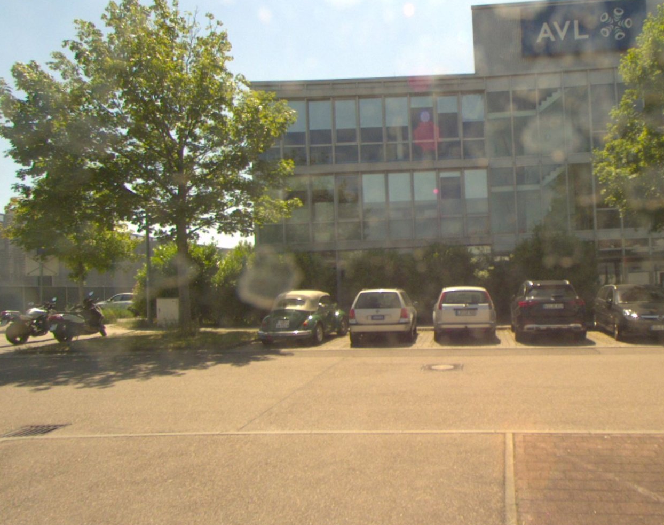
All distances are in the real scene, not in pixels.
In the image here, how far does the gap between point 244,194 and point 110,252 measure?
1161 centimetres

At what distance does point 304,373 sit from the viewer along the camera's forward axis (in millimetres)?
10037

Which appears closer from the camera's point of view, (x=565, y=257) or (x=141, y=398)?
(x=141, y=398)

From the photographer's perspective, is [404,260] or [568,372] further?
[404,260]

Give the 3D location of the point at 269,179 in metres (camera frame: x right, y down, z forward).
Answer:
(-1.74, -2.62, 16.54)

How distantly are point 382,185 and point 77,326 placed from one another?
13.1m

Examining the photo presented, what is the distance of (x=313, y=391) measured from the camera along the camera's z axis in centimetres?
837

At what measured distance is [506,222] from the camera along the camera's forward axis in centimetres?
2407

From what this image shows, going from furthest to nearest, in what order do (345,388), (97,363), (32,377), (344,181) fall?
(344,181) → (97,363) → (32,377) → (345,388)

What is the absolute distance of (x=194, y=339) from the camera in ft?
52.0

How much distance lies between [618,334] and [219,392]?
934 centimetres

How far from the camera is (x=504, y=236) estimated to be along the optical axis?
2150 cm

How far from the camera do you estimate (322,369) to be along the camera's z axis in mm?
10332

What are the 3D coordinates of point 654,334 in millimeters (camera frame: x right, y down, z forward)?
(7651, 1690, 10067)

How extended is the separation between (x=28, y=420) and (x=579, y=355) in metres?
9.86

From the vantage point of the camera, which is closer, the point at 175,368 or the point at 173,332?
the point at 175,368

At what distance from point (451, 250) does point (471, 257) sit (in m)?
0.83

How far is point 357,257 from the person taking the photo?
20224 millimetres

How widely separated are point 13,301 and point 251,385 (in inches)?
1309

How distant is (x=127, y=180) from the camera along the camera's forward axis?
16800 mm

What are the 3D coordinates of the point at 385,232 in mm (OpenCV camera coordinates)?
(2674, -1410, 23019)

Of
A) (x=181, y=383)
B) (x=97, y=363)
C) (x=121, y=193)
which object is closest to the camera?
(x=181, y=383)

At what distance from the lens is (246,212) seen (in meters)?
17.2
